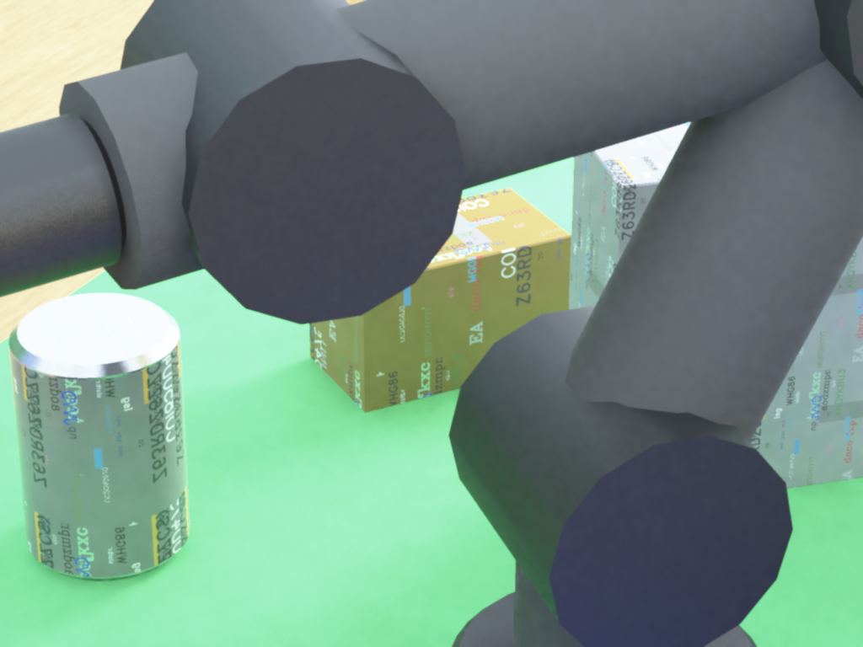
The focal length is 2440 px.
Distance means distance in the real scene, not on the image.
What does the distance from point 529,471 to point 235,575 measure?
23.6 centimetres

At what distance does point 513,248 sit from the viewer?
3.989 ft

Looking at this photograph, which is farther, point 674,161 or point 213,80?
point 674,161

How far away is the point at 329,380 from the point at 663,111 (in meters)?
0.432

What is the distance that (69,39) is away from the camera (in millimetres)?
4040

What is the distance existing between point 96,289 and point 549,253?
0.265m

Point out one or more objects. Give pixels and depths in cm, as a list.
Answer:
- box (451, 306): 121.2 cm

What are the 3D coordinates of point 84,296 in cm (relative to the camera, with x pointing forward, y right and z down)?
(108.9, -15.4, -1.2)

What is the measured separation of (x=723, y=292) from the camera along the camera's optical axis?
2.865ft

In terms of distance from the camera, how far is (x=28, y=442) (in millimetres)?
1062

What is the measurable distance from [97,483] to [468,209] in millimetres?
287

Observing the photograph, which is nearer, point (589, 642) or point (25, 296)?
point (589, 642)

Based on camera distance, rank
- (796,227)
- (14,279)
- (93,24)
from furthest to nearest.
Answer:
1. (93,24)
2. (796,227)
3. (14,279)

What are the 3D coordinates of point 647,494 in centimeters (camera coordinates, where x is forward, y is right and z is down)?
(87.5, 7.7, 6.1)

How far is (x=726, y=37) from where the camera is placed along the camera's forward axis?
2.736 feet

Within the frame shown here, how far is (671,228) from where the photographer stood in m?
0.882

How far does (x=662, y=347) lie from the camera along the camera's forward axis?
2.895ft

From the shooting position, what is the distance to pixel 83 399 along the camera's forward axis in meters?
1.037
